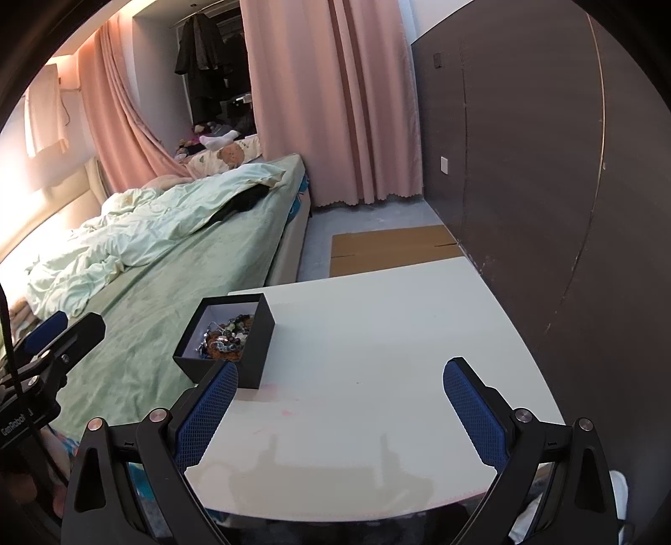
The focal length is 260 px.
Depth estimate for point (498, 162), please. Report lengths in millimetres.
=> The camera is 710 mm from point (498, 162).
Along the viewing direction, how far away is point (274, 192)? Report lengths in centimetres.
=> Its depth is about 94.0 cm.
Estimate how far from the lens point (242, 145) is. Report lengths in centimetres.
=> Roughly 154.2 cm from the viewpoint.
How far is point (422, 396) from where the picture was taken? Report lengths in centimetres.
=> It's about 25.2 cm away.
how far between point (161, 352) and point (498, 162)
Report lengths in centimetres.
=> My estimate is 109.2 cm.
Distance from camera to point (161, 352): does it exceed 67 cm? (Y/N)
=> N.
